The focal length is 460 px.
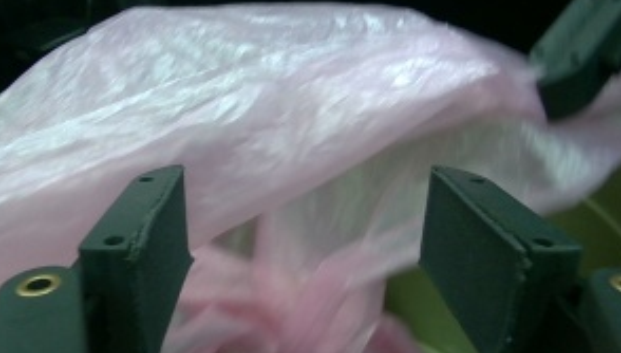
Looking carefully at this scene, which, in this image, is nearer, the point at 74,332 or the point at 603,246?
the point at 74,332

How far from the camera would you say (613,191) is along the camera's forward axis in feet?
0.626

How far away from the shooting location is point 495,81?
16.2 cm

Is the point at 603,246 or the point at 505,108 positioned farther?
the point at 603,246

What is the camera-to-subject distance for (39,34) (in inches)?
72.52

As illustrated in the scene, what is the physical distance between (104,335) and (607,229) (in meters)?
0.195

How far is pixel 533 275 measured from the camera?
0.076 m

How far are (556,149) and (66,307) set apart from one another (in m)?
0.163

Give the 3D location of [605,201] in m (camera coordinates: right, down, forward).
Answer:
(0.119, 0.011, 0.195)

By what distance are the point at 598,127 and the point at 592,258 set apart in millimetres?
61

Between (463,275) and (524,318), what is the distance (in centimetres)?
1.7

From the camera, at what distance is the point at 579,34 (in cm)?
16.5

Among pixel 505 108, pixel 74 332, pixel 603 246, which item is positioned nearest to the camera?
pixel 74 332

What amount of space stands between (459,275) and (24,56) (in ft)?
6.911

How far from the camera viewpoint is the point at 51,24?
6.354ft

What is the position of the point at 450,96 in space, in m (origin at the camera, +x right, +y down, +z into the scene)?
(0.048, -0.027, 0.163)

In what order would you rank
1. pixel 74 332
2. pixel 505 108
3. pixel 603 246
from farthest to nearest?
pixel 603 246
pixel 505 108
pixel 74 332

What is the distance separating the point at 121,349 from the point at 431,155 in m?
0.129

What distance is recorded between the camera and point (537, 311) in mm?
78

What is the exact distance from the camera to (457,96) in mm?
163

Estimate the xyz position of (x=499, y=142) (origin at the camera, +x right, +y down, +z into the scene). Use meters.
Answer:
(0.067, -0.012, 0.169)

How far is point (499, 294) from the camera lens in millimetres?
81

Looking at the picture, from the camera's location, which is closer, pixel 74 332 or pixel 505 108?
pixel 74 332
